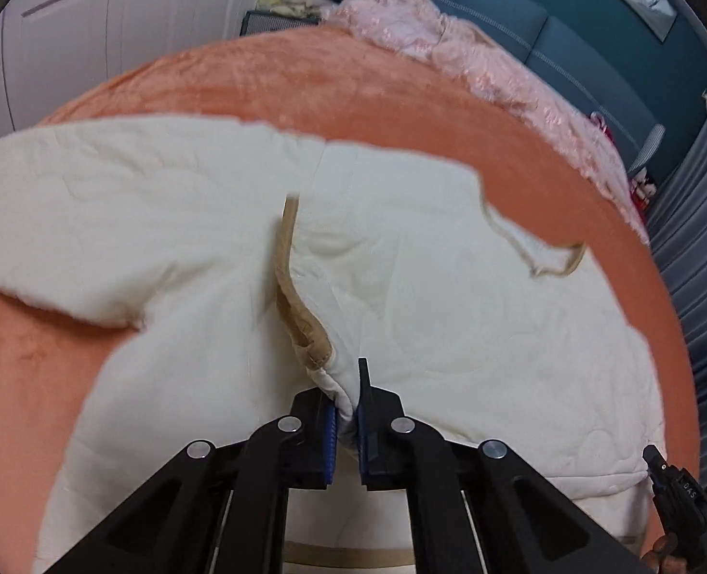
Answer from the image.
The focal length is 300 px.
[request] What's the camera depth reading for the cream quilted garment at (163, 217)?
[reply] Roughly 13.8 cm.
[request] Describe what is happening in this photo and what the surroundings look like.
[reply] A black gripper is pinching part of a cream garment with tan trim that is spread over an orange plush surface. Behind it are a pink fabric, a blue padded headboard, a grey curtain and white panelled doors. At the lower right, part of a hand and another black device can be seen.
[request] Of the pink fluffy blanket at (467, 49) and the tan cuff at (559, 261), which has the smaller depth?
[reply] The tan cuff sits closer.
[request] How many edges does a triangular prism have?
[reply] A triangular prism has nine edges.
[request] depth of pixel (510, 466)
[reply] About 5.5 cm from the camera.
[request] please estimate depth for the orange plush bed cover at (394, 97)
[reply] 45.2 cm or so.
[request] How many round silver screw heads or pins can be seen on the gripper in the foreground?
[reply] Four of them
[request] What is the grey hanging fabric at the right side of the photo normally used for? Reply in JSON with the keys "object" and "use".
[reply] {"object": "curtain", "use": "covering a window to block light and give privacy"}
